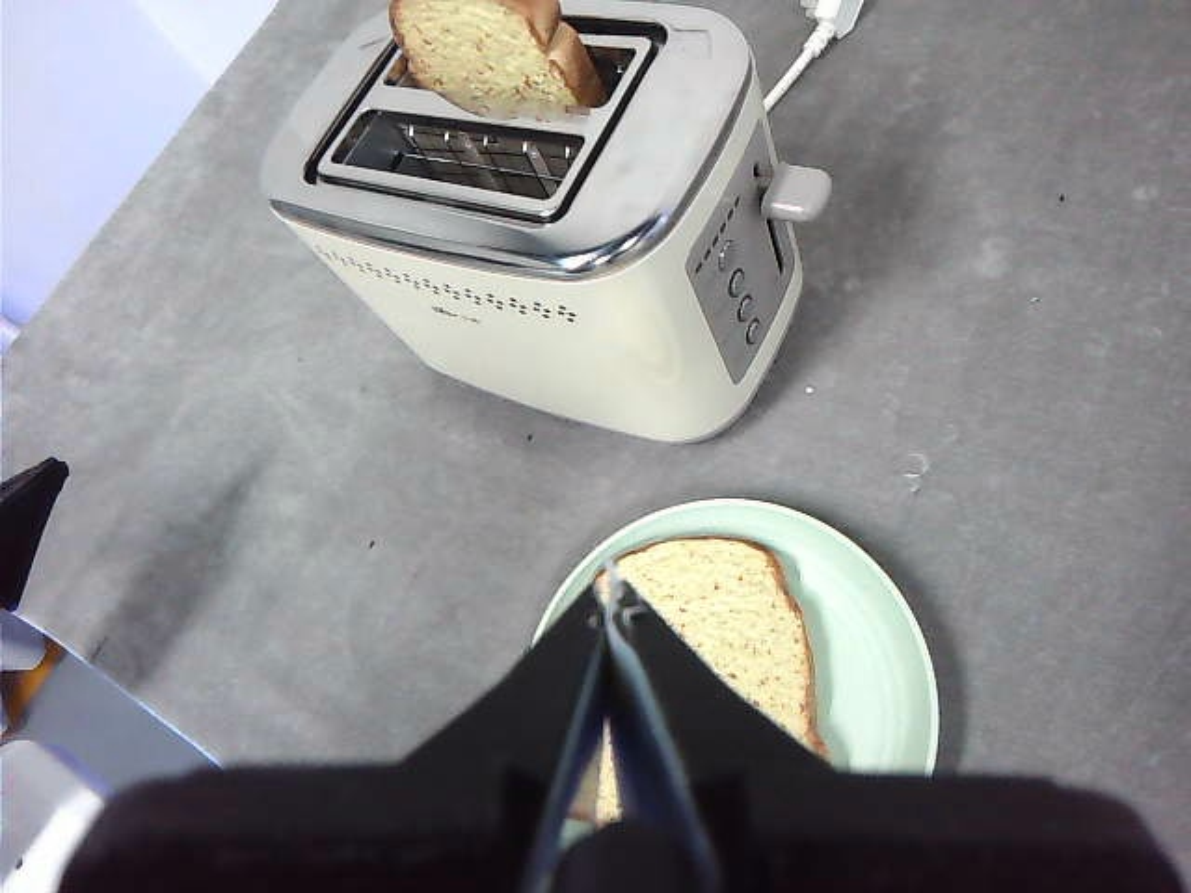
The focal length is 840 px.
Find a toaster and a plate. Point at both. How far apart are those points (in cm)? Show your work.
Toaster: at (592, 265), depth ~ 34.1 cm
Plate: at (875, 674), depth ~ 39.6 cm
Difference across the image ~ 22.5 cm
Depth difference = 39.6 - 34.1 = 5.5 cm
Distance = sqrt(difference across the image**2 + depth difference**2) = sqrt(22.5**2 + 5.5**2) = 23.2 cm
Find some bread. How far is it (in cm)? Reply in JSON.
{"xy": [503, 56], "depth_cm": 40.1}
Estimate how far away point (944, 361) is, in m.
0.461
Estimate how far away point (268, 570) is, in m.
0.552
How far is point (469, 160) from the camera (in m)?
0.435
